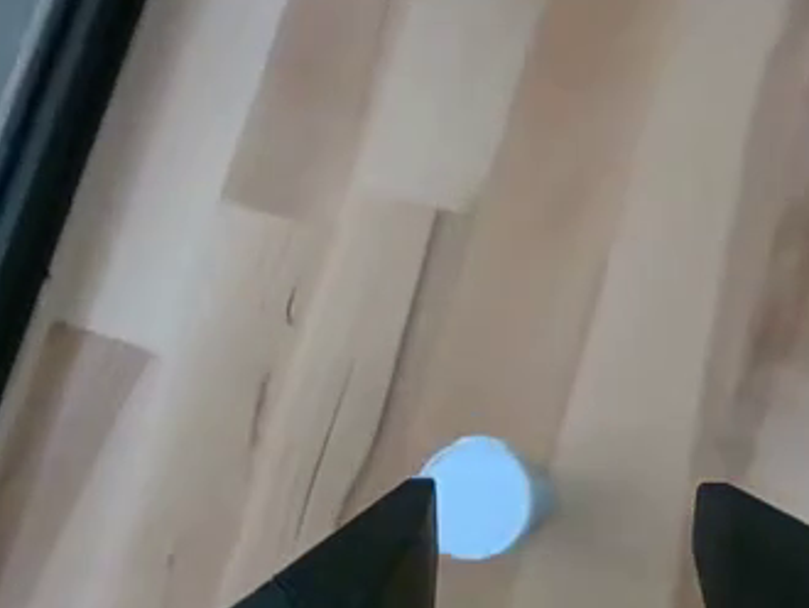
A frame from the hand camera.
axial distance tip to the small white-capped plastic medicine bottle at (484, 496): 57 millimeters.
the small white-capped plastic medicine bottle at (484, 496) L-R distance from jaws: Left by 13 millimeters.
